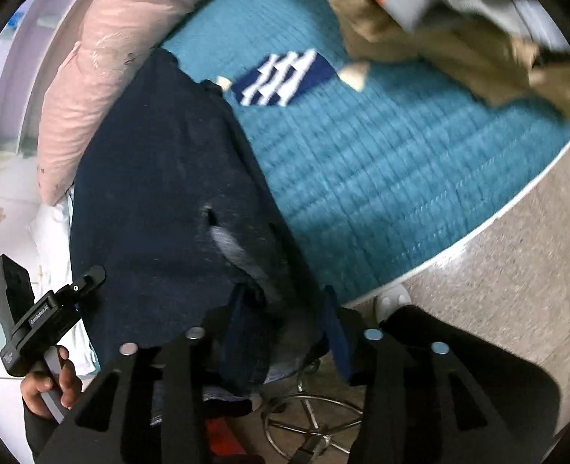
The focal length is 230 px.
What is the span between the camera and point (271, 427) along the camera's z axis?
56.2cm

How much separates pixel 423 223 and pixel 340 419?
0.80 metres

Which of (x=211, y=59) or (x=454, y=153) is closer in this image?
(x=454, y=153)

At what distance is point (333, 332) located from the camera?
8.9cm

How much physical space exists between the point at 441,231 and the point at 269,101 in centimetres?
18.2

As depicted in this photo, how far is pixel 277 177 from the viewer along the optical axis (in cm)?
18.2

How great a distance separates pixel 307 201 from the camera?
170mm

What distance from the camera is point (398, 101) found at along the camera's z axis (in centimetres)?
13.4

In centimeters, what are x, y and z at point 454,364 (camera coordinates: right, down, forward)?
(5.8, 4.5, 5.3)

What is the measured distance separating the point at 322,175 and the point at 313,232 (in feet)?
0.14

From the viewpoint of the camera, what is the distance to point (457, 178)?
12.1cm

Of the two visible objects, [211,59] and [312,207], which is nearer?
[312,207]

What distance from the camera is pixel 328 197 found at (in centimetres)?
16.3

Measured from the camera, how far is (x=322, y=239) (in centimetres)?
16.5

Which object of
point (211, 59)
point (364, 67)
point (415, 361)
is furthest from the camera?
point (211, 59)

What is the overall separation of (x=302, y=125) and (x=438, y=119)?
109 mm

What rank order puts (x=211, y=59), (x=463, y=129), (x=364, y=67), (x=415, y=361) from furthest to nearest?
(x=211, y=59), (x=364, y=67), (x=463, y=129), (x=415, y=361)

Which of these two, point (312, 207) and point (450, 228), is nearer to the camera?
point (450, 228)

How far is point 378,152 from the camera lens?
0.475 ft

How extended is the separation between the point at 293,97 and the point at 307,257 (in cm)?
14.0

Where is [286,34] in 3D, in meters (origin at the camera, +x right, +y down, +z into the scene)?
(0.003, -0.226, 0.191)

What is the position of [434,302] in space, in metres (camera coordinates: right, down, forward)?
(0.431, 0.201, 0.539)
